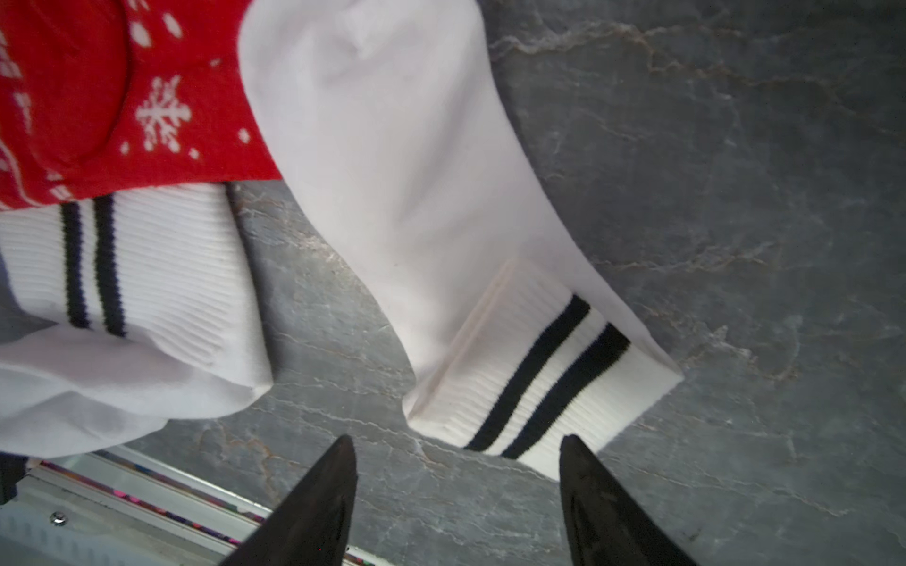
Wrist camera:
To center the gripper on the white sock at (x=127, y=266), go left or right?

Left

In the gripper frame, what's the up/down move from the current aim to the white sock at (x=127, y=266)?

34 millimetres up

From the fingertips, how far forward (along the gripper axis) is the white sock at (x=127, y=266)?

51 millimetres

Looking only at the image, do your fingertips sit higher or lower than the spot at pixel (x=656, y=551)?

Higher

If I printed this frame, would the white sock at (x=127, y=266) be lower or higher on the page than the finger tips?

Higher

